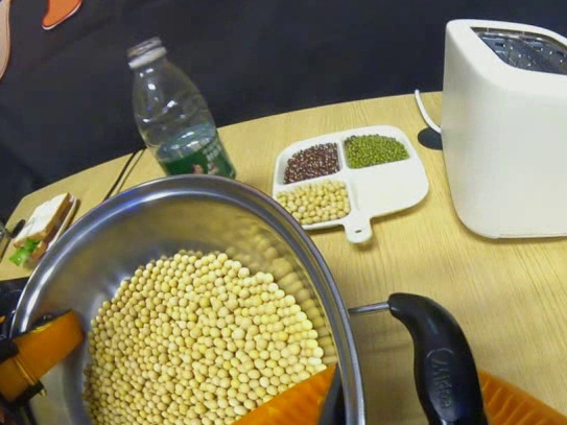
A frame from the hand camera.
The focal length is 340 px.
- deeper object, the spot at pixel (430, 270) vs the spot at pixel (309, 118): The spot at pixel (309, 118)
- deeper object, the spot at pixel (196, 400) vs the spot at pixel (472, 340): The spot at pixel (196, 400)
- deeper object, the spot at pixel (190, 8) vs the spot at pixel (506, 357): The spot at pixel (190, 8)
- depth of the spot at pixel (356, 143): 12.6 in
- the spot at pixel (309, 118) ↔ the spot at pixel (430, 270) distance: 11.8 in
